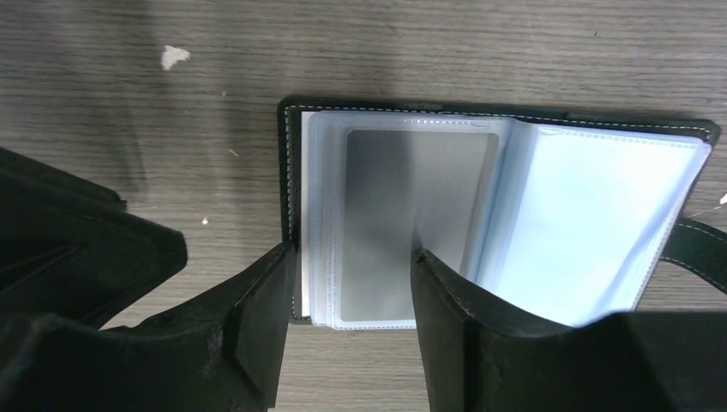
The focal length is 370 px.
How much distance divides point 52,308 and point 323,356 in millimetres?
123

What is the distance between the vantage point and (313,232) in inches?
5.67

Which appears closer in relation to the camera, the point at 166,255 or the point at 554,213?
the point at 166,255

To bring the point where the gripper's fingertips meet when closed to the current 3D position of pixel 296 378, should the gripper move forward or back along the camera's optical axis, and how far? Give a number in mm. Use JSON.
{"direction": "forward", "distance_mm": 44}

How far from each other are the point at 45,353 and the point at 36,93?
136mm

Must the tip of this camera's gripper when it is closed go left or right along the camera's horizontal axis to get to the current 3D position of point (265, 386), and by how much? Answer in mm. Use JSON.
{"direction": "left", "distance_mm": 24}

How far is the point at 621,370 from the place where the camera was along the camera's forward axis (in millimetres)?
37

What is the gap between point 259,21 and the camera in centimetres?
12.1

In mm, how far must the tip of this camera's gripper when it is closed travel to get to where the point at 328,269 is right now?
11

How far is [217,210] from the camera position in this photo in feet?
0.49

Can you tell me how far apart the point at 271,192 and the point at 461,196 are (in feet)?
0.24

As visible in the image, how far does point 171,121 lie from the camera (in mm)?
134

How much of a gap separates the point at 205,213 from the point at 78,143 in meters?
0.05

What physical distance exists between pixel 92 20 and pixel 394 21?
98 millimetres

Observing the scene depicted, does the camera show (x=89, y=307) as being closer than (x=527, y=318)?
No

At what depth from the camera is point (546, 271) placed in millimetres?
147

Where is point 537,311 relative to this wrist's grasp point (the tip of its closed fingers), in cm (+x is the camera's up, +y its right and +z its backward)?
(-2.4, 7.8, -0.6)

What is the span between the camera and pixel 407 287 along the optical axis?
0.16 metres

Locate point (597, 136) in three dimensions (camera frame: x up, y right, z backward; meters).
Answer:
(0.025, 0.081, -0.124)

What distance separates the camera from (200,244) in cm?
15.7

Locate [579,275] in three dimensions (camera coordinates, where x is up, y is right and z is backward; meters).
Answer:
(-0.026, 0.089, -0.148)

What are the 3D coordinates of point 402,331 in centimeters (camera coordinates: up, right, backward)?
(-5.9, 2.1, -18.2)

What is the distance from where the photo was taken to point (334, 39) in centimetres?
12.4

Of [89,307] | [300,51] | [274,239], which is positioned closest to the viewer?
[89,307]

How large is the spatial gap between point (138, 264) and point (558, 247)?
14.6 centimetres

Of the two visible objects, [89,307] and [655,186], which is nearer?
[89,307]

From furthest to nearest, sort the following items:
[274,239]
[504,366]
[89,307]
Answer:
1. [274,239]
2. [89,307]
3. [504,366]
